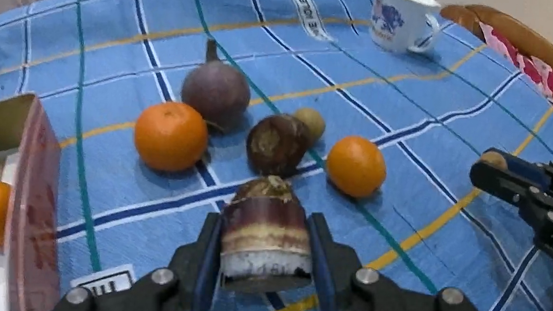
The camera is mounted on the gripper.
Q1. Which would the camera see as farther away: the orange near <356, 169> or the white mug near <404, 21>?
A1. white mug

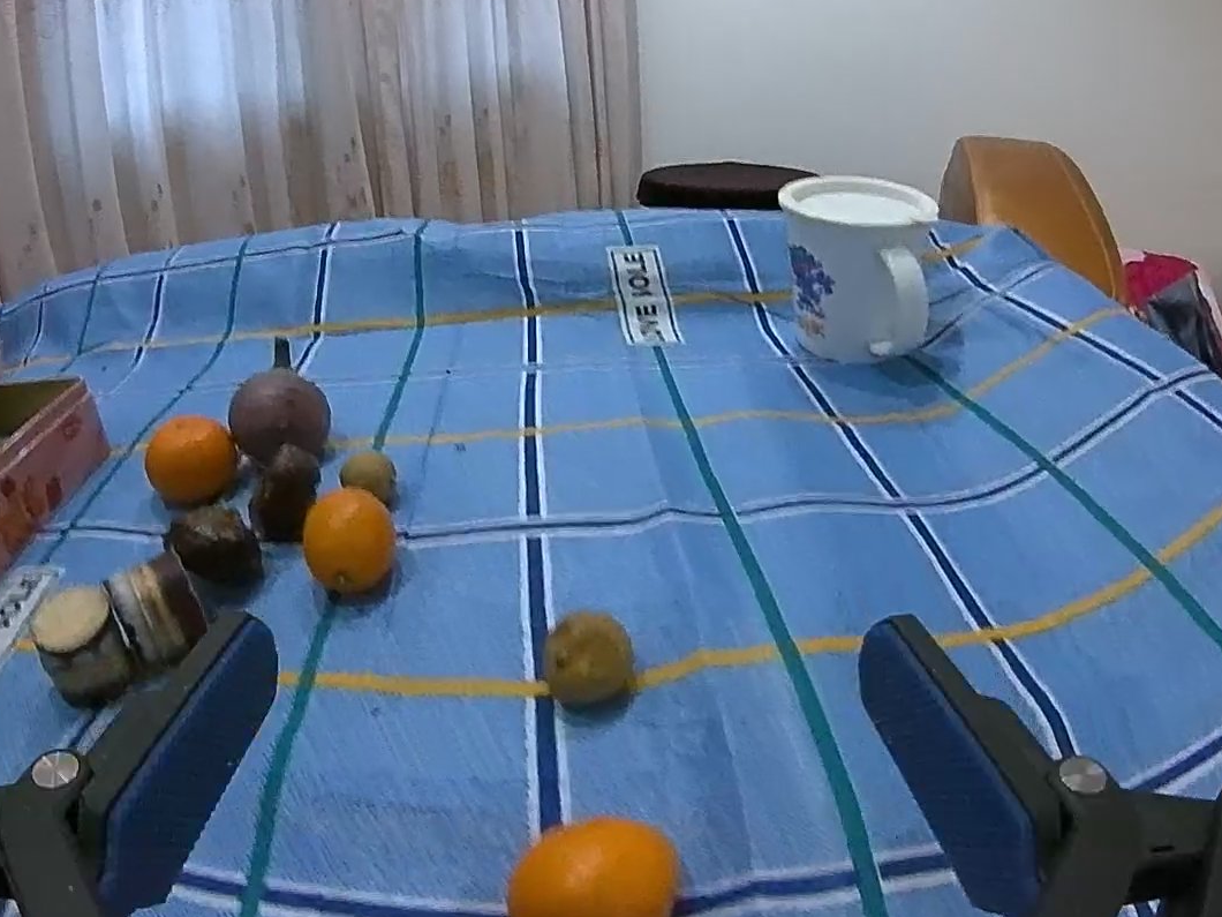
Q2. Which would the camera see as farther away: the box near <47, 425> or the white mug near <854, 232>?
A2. white mug

